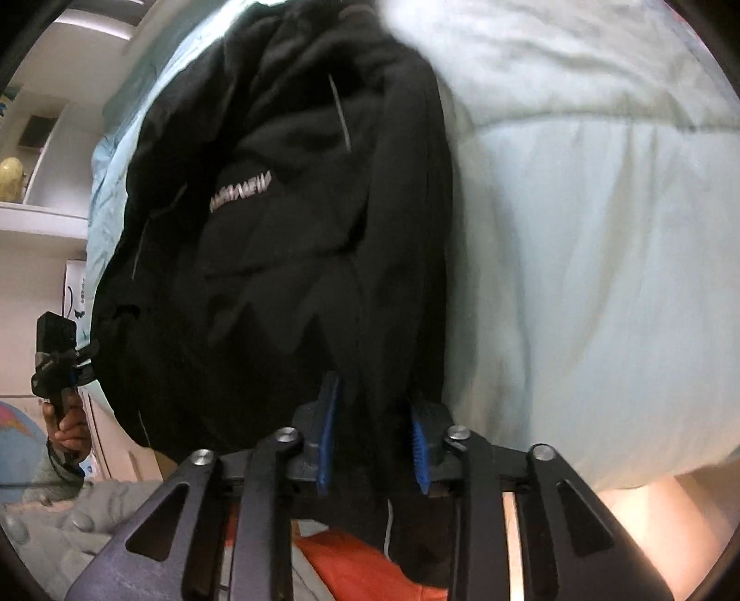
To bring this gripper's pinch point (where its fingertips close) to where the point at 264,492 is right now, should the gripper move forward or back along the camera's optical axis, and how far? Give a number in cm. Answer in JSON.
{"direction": "back", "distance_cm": 7.6}

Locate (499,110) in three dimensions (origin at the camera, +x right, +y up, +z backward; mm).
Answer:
(83, 127, -137)

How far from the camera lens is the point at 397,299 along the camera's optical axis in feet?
0.363

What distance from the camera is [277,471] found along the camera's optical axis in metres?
0.061

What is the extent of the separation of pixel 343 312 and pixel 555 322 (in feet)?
0.379

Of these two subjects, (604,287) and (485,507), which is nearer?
(485,507)

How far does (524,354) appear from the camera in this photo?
0.133 meters

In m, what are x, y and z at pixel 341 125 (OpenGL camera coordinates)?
(-0.020, 0.131, -0.174)

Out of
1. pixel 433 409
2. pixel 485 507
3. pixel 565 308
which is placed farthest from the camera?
pixel 565 308

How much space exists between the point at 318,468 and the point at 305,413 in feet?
0.082

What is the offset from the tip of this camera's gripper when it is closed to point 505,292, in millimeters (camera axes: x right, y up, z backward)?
(72, 46, -14)

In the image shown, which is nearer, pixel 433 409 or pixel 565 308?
pixel 433 409

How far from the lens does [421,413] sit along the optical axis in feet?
0.298

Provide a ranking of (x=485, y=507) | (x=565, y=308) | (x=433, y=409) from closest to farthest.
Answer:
1. (x=485, y=507)
2. (x=433, y=409)
3. (x=565, y=308)

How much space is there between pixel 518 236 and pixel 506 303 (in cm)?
3.8

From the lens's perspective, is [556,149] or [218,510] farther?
[556,149]

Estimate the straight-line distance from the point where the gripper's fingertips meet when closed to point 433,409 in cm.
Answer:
4.2

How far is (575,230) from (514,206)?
37 millimetres

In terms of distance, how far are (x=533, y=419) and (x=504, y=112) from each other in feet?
0.600

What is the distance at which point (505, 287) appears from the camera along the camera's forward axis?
0.143 meters

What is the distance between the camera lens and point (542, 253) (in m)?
0.132

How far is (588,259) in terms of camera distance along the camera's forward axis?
11.5 centimetres

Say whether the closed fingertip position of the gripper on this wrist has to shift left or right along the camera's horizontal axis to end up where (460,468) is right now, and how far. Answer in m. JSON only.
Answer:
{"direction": "right", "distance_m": 0.023}

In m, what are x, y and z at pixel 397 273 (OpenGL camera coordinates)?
(0.011, 0.014, -0.111)

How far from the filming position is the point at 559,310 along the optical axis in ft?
0.409

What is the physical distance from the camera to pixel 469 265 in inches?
5.87

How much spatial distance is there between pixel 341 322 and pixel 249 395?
96mm
